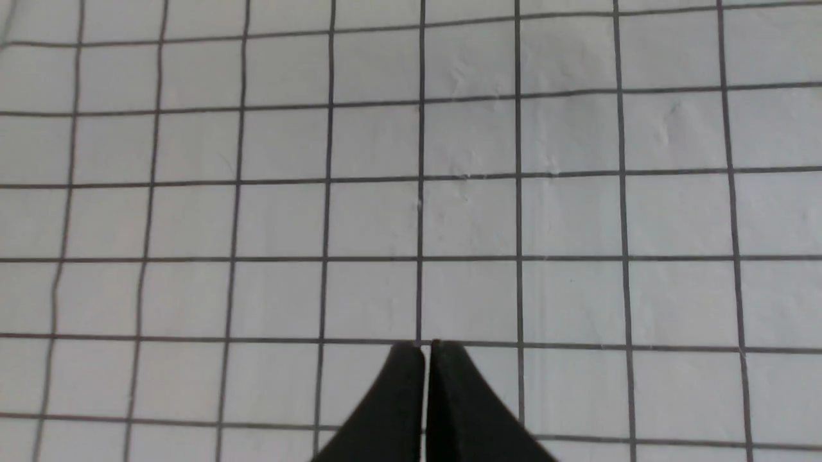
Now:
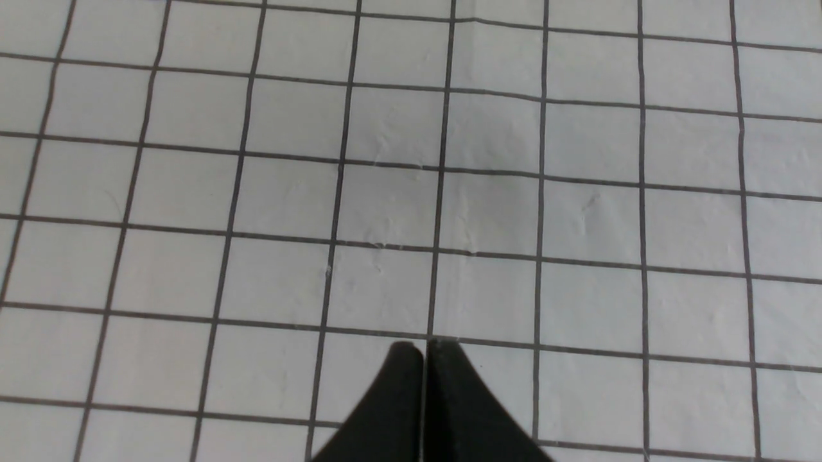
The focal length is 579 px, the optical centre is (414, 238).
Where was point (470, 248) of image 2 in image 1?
[552, 170]
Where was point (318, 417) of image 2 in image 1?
[423, 337]
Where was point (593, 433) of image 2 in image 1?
[688, 334]
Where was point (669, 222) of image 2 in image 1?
[756, 123]
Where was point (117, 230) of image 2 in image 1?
[232, 187]
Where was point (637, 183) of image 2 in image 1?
[719, 86]
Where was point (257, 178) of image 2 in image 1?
[347, 127]
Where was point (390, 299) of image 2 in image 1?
[479, 226]
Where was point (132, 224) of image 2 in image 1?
[244, 180]
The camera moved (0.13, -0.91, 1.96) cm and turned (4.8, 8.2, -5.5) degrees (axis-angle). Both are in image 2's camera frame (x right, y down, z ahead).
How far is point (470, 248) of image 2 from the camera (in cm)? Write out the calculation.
Same point in image 1: (552, 170)
Lens distortion: small
Without the rotation = (552, 170) rotated by (-4.8, -8.2, 5.5) degrees = (470, 229)
Shift in y = 229 − 248 = -19 px
Pixels from centre = 229 − 238 = -9 px
Depth = (focal length × move down − pixels from centre × move ahead) / shift = (579 × (-0.91) − (-9) × 1.96) / (-19) = (-526.89 − (-17.64)) / (-19) = -509.25 / (-19) = 26.8 cm
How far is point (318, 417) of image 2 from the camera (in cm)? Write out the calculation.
Same point in image 1: (423, 337)
Lens distortion: small
Without the rotation = (423, 337) rotated by (-4.8, -8.2, 5.5) degrees = (327, 385)
Shift in y = 385 − 417 = -32 px
Pixels from centre = 385 − 238 = 147 px
Depth = (focal length × move down − pixels from centre × move ahead) / shift = (579 × (-0.91) − 147 × 1.96) / (-32) = (-526.89 − 288.12) / (-32) = -815.01 / (-32) = 25.5 cm
